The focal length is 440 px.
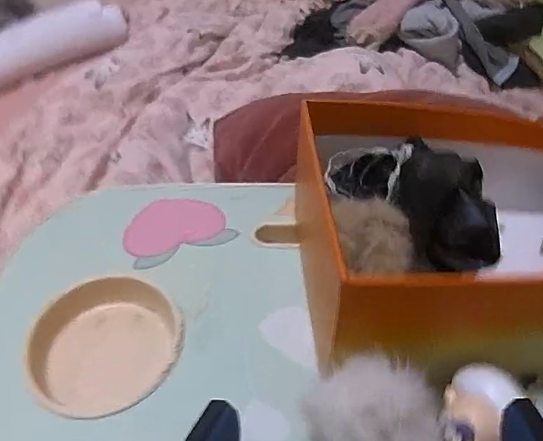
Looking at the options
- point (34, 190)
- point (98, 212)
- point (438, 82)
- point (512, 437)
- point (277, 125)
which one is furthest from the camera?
point (438, 82)

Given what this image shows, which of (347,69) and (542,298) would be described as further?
(347,69)

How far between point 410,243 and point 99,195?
19.6cm

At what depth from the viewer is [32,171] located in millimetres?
531

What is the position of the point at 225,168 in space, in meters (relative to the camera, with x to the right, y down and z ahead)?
(-0.041, -0.046, 0.377)

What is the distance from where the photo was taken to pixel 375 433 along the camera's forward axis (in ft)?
0.34

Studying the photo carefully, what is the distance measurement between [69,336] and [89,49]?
95.8 cm

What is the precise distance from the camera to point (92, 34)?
0.93 metres

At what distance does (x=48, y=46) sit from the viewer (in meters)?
0.88

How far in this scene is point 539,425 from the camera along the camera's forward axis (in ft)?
0.25

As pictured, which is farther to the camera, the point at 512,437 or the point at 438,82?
the point at 438,82

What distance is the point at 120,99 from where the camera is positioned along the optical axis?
0.65 metres

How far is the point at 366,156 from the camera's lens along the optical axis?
0.20 m

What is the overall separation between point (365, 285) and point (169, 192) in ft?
0.59

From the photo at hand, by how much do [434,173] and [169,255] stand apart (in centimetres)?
13.4

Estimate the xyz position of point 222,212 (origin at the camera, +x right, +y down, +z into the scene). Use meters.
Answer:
(-0.028, -0.005, 0.247)

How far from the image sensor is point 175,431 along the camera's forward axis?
0.468 ft

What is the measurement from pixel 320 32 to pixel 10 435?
971 millimetres

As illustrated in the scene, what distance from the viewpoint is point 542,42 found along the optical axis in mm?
907

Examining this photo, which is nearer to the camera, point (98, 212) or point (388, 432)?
point (388, 432)

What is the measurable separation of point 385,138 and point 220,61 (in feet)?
2.05

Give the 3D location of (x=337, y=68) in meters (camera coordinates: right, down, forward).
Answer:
(0.084, -0.218, 0.586)

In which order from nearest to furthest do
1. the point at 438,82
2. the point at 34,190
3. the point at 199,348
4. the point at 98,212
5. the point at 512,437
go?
the point at 512,437 < the point at 199,348 < the point at 98,212 < the point at 34,190 < the point at 438,82
